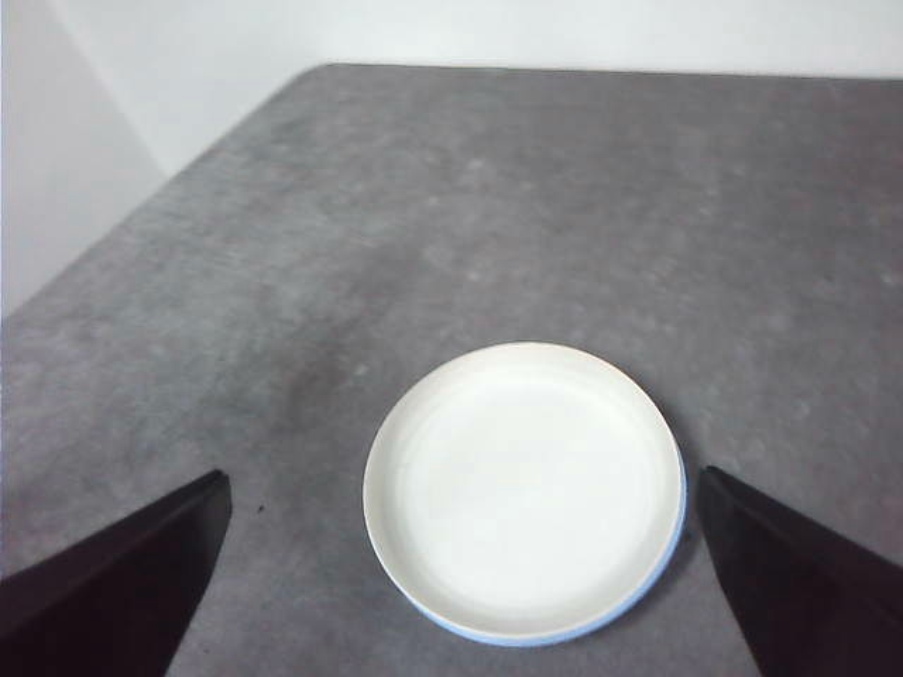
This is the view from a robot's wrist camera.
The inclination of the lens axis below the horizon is 46 degrees.
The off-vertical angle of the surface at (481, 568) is 86 degrees.
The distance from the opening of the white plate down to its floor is 20 millimeters.
